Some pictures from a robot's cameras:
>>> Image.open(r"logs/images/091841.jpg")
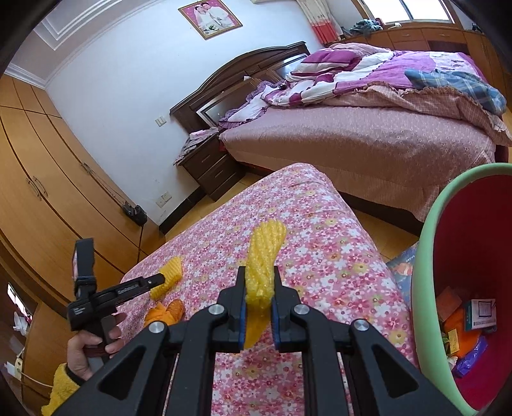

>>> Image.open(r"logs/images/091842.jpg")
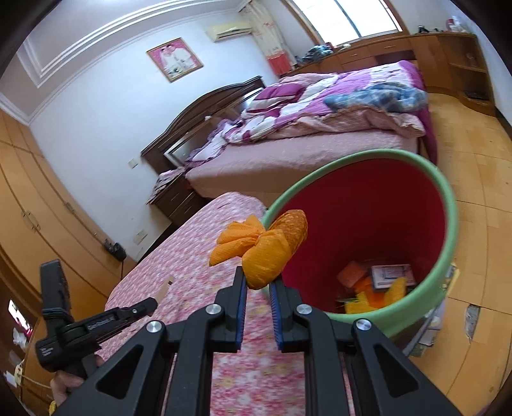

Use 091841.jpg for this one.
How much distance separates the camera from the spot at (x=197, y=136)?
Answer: 166.4 cm
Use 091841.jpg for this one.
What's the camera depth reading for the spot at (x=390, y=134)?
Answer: 42.3 cm
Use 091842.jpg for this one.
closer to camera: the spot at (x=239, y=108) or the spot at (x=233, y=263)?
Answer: The spot at (x=233, y=263)
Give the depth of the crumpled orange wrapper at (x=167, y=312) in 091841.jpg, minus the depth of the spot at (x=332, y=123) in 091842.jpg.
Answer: -40.7 cm
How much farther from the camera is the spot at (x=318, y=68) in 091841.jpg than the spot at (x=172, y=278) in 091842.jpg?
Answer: 74.9 cm
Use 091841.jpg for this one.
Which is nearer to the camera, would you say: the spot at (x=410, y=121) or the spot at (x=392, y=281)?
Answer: The spot at (x=392, y=281)
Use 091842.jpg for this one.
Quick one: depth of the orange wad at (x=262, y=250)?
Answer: 10.7 cm
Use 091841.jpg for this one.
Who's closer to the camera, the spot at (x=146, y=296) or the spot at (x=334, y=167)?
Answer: The spot at (x=146, y=296)
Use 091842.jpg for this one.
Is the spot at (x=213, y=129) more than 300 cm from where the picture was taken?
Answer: No
